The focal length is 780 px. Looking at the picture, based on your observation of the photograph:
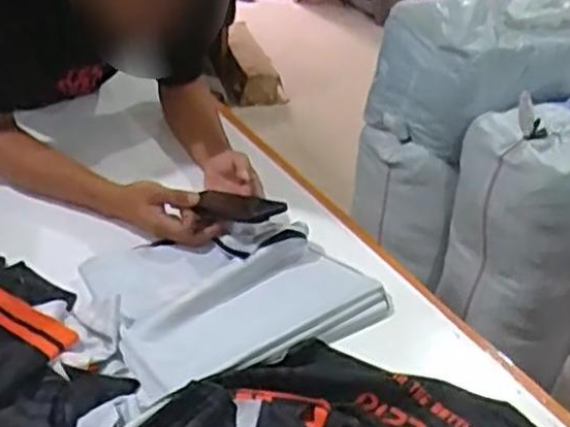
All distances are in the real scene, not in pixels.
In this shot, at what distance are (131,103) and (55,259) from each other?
37.9cm

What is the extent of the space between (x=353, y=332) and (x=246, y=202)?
0.23 m

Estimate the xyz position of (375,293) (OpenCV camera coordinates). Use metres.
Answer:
(0.112, 0.100, 0.967)

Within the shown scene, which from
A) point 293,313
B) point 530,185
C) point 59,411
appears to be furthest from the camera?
point 530,185

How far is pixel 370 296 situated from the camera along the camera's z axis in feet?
3.15

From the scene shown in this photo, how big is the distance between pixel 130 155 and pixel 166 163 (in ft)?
0.22

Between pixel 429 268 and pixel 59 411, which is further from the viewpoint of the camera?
pixel 429 268

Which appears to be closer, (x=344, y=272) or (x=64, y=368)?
(x=64, y=368)

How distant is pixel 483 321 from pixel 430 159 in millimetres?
341

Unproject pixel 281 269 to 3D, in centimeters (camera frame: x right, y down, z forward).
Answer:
(-0.5, 7.3, 99.9)

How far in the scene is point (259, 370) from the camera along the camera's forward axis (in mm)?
832

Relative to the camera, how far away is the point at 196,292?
938mm

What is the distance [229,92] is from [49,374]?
1.97 meters

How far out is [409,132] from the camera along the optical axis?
1.58 m

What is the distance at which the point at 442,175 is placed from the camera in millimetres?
1600

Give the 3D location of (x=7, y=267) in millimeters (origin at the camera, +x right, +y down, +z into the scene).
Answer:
(-347, 68, 958)

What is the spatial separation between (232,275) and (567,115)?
842mm

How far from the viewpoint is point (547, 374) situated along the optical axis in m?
1.52

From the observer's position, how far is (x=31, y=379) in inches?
30.75

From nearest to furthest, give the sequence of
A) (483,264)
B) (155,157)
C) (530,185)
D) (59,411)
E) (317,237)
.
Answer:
(59,411) → (317,237) → (155,157) → (530,185) → (483,264)

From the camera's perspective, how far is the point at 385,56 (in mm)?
1636

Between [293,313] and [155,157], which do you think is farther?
[155,157]

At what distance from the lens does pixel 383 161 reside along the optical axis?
64.48 inches
